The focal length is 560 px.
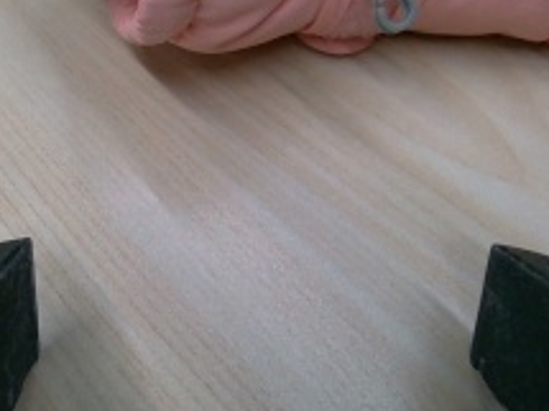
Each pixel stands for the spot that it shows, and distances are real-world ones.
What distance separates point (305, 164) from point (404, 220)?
0.02 metres

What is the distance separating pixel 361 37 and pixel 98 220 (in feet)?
0.25

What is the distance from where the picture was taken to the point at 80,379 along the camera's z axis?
0.10 meters

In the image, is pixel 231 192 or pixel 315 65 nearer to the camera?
pixel 231 192

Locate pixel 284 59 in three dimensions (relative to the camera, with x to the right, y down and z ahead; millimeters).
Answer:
(2, -36, 142)

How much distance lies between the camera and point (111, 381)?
97 mm

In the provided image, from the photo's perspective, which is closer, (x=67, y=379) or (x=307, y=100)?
(x=67, y=379)

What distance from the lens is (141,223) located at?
0.11 meters

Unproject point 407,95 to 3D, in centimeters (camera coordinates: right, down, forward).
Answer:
(3.1, -2.6, 14.0)

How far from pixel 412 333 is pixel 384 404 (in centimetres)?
1.5

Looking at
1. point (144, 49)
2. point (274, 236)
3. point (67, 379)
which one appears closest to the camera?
point (67, 379)

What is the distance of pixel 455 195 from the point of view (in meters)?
0.13

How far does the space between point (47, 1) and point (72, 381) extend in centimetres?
10.2

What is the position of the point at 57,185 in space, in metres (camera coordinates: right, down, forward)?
(-0.047, -0.004, 0.116)

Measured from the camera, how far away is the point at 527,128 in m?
0.14

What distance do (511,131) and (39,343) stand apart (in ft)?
0.38

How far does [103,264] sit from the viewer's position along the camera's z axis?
108mm

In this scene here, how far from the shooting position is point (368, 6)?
126 mm

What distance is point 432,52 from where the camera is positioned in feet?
0.49

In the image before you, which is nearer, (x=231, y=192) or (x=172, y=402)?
(x=172, y=402)

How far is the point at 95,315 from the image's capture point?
10.2 centimetres

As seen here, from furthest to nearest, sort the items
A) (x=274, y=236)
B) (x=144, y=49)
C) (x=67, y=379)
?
(x=144, y=49)
(x=274, y=236)
(x=67, y=379)
